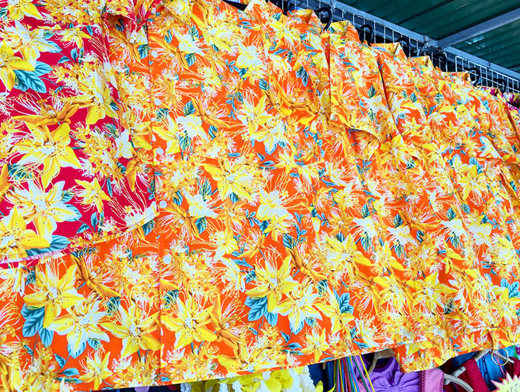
Lengthwise, the hanging shirt at (429,209) comes in at around 0.68 metres.
